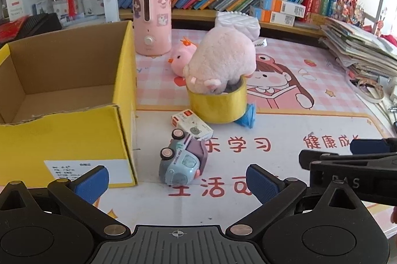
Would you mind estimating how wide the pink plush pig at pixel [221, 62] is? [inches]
About 2.9 inches.
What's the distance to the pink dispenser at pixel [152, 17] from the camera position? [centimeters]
Roughly 40.2 centimeters from the viewpoint.
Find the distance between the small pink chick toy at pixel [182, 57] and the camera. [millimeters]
It's about 379 millimeters away.
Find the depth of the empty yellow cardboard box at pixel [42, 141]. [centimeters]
That's 16.1 centimeters.
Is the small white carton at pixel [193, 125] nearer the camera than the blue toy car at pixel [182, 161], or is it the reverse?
Going with the blue toy car.
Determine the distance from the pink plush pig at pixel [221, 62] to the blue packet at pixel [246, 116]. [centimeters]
approx 8.9 centimeters
